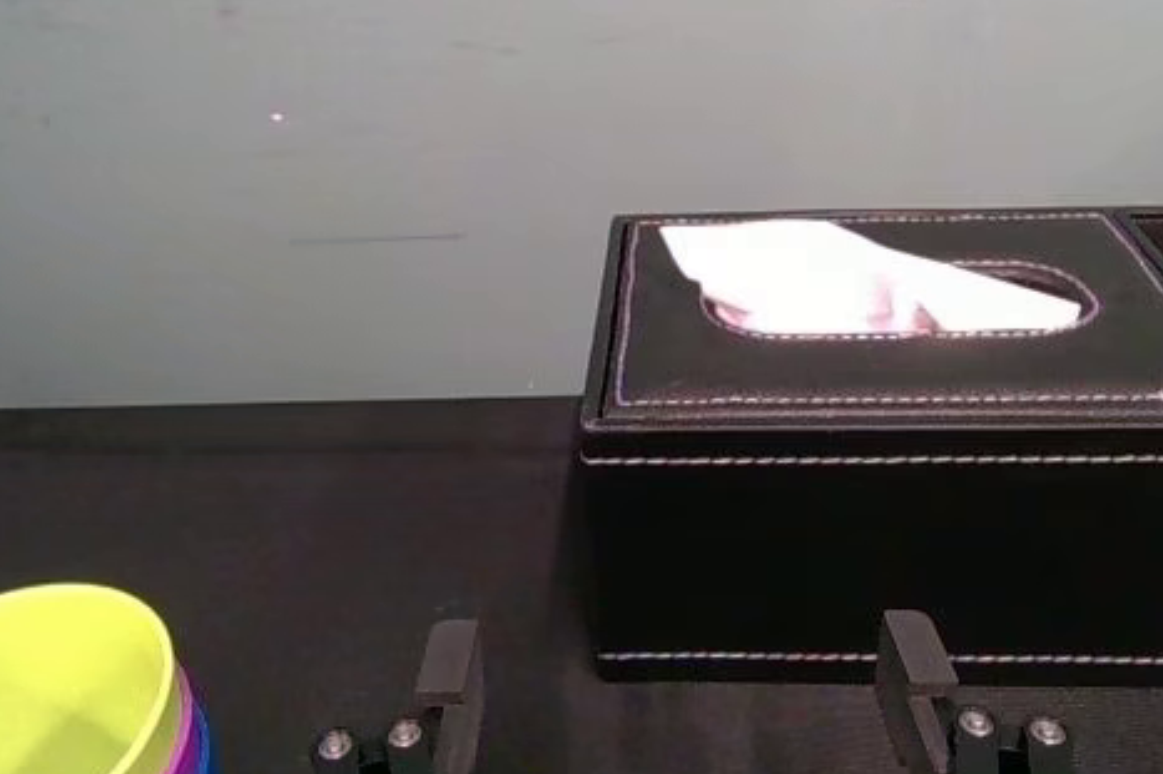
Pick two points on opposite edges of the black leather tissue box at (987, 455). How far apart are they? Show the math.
Real size ≈ 15.0 cm
Endpoints: (987, 212), (987, 680)
Size in pixels = 680 - 212 = 468 px
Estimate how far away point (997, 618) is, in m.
0.270
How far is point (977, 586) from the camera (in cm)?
26.4
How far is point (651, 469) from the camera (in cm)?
24.8
